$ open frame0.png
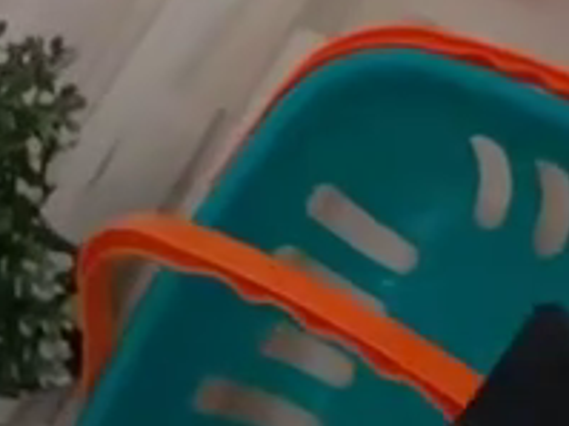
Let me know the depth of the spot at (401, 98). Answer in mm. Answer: 314 mm.
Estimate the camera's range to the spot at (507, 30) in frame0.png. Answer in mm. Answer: 394 mm.
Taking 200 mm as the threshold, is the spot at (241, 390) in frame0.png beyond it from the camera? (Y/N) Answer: Y.
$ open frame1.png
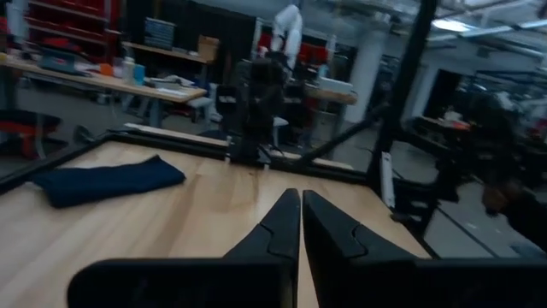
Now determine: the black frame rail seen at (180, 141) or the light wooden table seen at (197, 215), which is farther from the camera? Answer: The black frame rail.
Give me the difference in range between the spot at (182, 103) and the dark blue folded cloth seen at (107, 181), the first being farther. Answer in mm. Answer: 1513 mm.
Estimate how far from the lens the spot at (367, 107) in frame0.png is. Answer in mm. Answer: 317 mm.
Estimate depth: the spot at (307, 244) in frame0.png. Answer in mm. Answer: 349 mm.
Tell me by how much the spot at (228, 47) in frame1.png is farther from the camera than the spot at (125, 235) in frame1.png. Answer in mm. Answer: 3775 mm.
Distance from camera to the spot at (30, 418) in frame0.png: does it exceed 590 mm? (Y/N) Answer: N.
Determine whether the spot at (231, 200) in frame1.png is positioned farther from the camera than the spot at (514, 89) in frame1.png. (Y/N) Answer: N.
